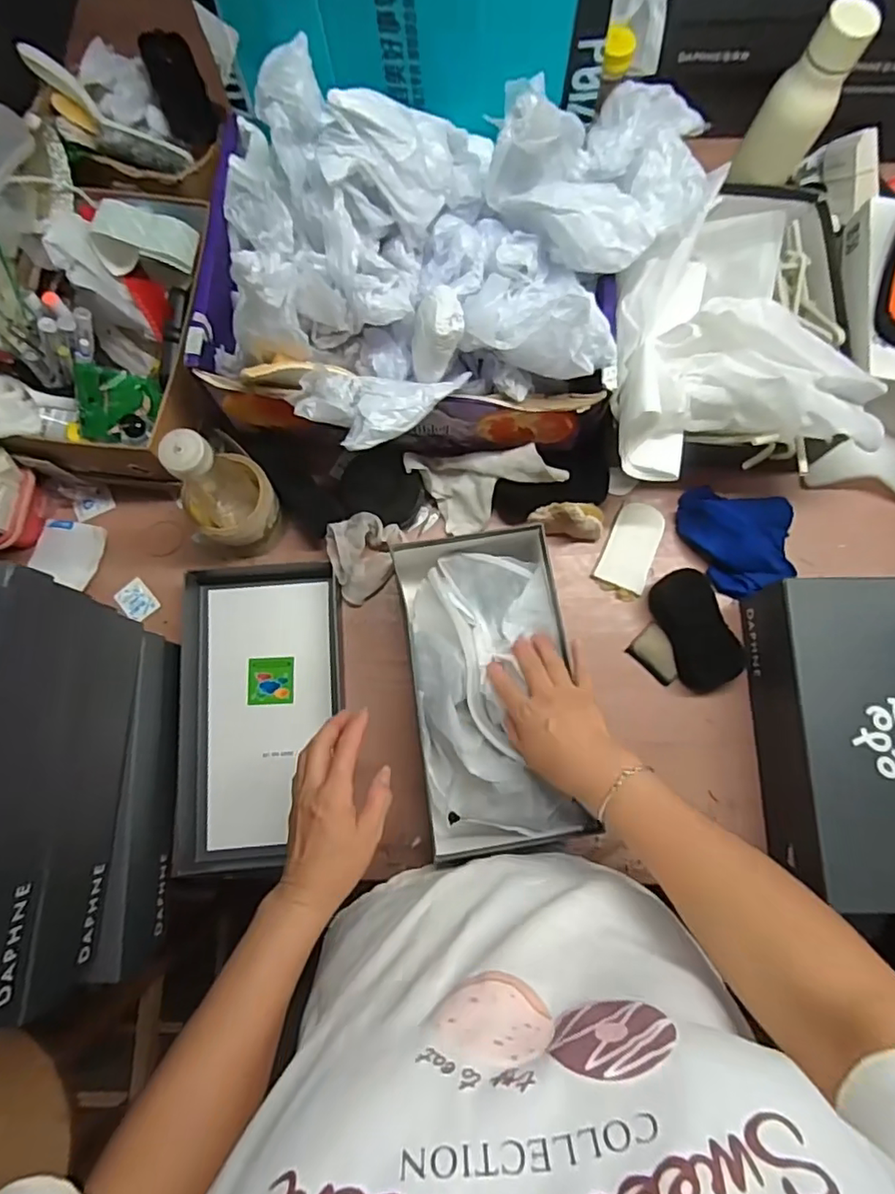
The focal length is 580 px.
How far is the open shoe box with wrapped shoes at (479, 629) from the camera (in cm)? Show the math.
Edge pixels: (468, 535), (517, 851)
Real size ≈ 31.6 cm
Apparent size = √((517 - 468)² + (851 - 535)²) = 320 px
Depth = focal length · real size / apparent size = 580 · 31.6 / 320 = 57.3 cm
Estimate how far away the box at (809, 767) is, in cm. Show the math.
Edge pixels: (841, 578), (841, 914)
Real size ≈ 32.9 cm
Apparent size = 914 - 578 = 336 px
Depth = focal length · real size / apparent size = 580 · 32.9 / 336 = 56.8 cm
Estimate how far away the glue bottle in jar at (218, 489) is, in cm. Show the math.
Edge pixels: (178, 428), (250, 550)
Real size ≈ 13.9 cm
Apparent size = √((250 - 178)² + (550 - 428)²) = 142 px
Depth = focal length · real size / apparent size = 580 · 13.9 / 142 = 56.8 cm
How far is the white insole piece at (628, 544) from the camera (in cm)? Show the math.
Edge pixels: (651, 505), (614, 591)
Real size ≈ 10.6 cm
Apparent size = √((651 - 614)² + (591 - 505)²) = 94 px
Depth = focal length · real size / apparent size = 580 · 10.6 / 94 = 65.4 cm
